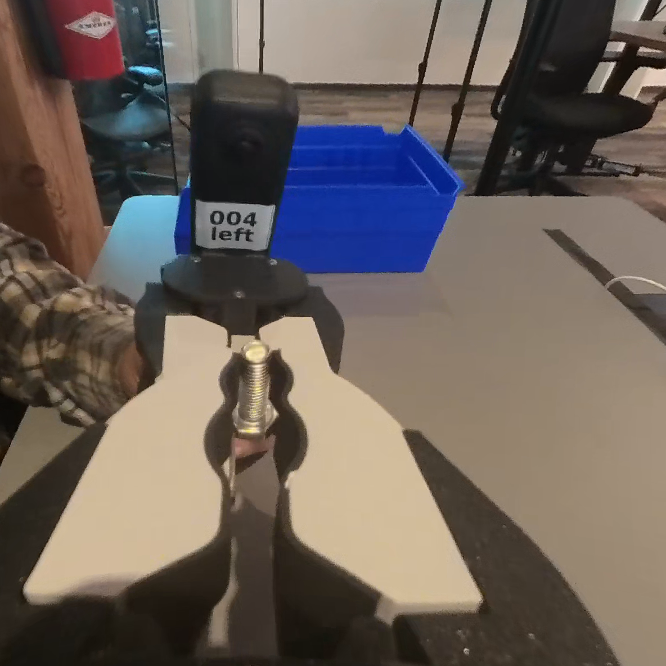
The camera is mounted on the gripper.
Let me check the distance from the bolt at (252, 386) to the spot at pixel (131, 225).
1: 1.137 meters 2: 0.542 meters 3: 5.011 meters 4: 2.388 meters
2: 0.542 meters
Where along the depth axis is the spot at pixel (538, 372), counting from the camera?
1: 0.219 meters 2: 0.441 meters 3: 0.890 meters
2: 0.441 meters
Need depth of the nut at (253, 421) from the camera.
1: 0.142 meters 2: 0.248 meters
1: 0.142 meters
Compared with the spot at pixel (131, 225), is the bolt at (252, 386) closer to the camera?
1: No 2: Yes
2: Yes
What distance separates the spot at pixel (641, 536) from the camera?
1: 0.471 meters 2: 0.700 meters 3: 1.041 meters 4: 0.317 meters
4: 0.317 meters
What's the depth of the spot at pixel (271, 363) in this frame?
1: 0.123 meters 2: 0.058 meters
1: 0.123 meters
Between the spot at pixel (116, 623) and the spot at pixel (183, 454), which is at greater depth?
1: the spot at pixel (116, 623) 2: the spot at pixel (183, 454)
2: the spot at pixel (183, 454)
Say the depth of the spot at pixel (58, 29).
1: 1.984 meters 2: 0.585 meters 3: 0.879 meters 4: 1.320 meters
2: 0.585 meters
